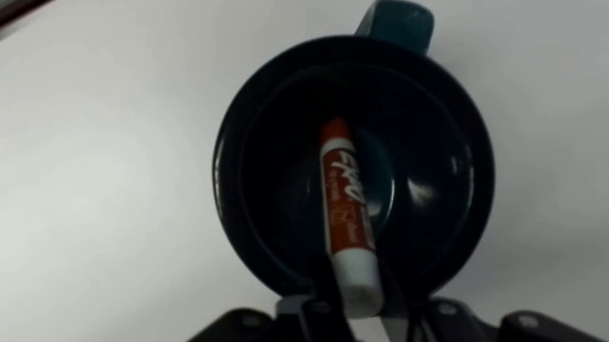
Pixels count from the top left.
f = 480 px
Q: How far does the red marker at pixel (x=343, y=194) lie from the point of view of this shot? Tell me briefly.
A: From the viewpoint of this photo, the red marker at pixel (x=343, y=194) is 16.9 cm away.
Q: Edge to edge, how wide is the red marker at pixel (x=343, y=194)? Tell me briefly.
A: The red marker at pixel (x=343, y=194) is approximately 1.5 cm in width.
